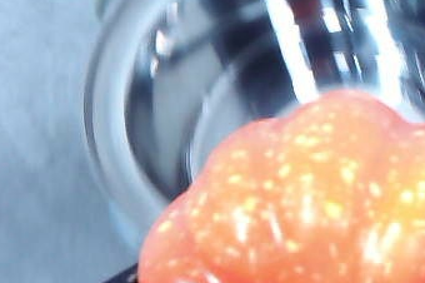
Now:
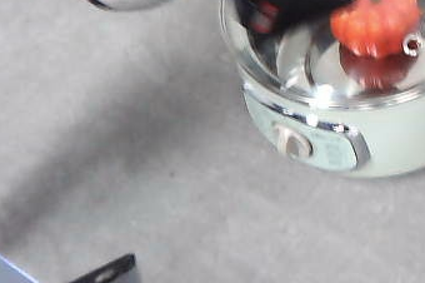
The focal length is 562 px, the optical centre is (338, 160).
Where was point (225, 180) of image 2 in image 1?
out of view
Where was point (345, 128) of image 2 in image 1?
out of view
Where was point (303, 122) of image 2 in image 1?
out of view
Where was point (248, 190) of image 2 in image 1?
out of view
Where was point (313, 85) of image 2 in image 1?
hidden
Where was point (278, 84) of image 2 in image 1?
hidden
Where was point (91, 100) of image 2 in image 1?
out of view
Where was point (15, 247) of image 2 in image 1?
out of view
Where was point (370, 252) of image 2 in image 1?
out of view
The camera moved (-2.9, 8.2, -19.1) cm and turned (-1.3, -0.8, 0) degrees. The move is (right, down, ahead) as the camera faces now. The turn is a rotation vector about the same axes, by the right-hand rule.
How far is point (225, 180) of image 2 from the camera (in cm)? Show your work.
Same point in image 1: out of view, so can't triangulate
Depth ≈ 56.2 cm
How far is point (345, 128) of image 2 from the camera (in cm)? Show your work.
Same point in image 1: out of view, so can't triangulate
Depth ≈ 43.4 cm
